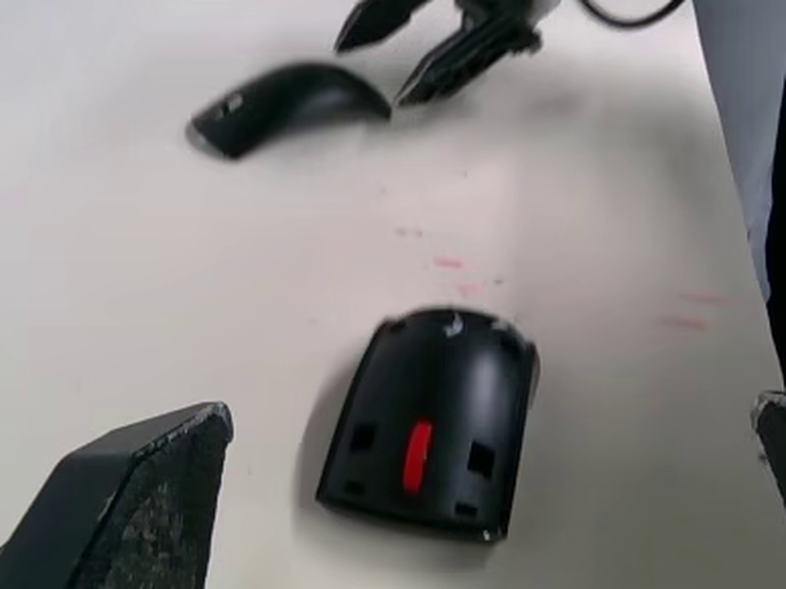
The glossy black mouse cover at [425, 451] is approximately 54 mm in width.
